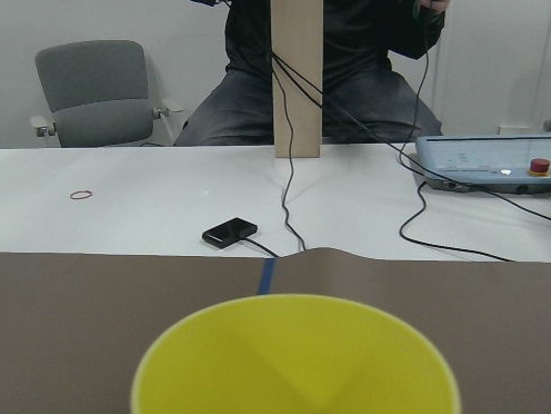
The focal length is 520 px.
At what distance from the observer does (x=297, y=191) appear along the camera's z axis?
0.919m

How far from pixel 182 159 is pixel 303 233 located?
0.444 meters

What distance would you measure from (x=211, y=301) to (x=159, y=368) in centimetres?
30.6

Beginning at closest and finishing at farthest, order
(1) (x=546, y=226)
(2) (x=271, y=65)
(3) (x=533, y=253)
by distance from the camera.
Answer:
(3) (x=533, y=253) < (1) (x=546, y=226) < (2) (x=271, y=65)

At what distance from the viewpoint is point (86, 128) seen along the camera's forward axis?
2.272 metres

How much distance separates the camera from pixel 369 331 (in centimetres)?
14.7

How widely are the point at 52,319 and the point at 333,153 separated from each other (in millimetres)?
786

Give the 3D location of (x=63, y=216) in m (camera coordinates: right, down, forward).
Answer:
(-0.361, 0.016, 0.864)

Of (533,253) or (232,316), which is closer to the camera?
(232,316)

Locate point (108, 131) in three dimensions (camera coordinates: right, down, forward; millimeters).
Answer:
(-755, -339, 2318)

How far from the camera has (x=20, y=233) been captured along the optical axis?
81.0 cm

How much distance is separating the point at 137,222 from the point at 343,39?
0.765 metres

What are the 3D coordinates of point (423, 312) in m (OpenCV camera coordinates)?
(0.117, 0.083, 0.410)

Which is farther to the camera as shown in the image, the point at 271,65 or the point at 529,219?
the point at 271,65

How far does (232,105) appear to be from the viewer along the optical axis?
52.55 inches

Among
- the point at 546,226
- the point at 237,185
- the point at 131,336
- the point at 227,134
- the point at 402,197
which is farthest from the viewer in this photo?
the point at 227,134

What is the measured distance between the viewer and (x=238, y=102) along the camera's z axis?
133.9 centimetres

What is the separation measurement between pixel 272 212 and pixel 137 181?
1.024 ft

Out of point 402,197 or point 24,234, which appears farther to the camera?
point 402,197

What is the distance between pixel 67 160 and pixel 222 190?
1.436 ft

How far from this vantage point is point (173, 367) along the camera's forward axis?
135mm

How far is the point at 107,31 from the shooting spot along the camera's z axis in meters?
2.412

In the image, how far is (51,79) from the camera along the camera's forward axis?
221.6 cm
